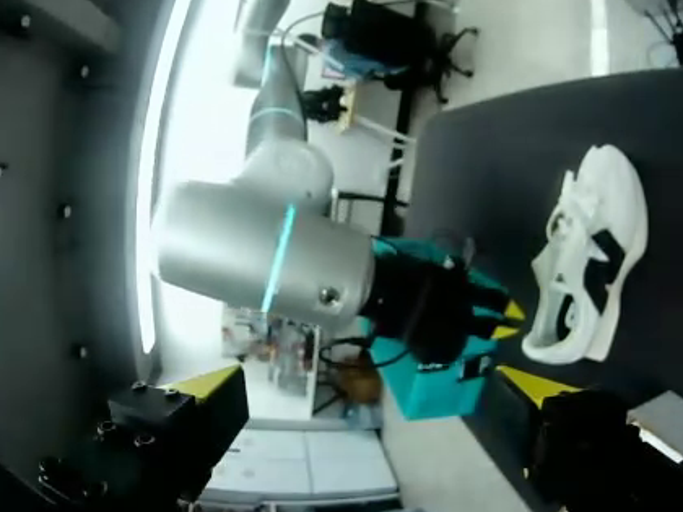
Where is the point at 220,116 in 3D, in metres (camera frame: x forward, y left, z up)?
(2.973, 1.192, 1.327)

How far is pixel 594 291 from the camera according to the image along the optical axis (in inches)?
12.76

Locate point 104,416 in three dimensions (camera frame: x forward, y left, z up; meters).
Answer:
(3.166, 2.977, -1.995)

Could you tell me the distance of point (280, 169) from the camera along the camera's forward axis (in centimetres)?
33.7

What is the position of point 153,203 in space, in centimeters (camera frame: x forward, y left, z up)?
(303.1, 188.0, 49.6)

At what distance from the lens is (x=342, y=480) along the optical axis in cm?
267.9

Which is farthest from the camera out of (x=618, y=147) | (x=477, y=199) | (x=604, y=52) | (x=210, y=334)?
(x=210, y=334)

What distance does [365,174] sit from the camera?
3.353 metres

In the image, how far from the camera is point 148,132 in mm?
2544

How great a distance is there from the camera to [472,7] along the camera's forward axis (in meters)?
2.014

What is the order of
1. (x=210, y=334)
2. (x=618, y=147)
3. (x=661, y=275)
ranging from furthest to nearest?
(x=210, y=334) → (x=618, y=147) → (x=661, y=275)

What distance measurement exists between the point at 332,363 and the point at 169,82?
11.195 ft

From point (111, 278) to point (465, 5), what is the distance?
4134mm

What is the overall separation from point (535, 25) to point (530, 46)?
14.4 centimetres

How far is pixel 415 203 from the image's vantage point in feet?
3.484

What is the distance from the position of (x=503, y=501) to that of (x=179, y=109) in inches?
156.57

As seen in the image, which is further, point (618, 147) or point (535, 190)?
point (535, 190)

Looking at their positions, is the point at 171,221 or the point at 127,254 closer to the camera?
the point at 171,221

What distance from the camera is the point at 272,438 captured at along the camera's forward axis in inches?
123.04

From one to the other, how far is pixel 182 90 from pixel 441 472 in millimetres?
3966

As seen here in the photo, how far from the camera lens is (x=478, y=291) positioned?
33.2cm

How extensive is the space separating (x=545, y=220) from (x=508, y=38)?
1854mm

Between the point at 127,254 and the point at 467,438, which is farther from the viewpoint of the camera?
the point at 127,254
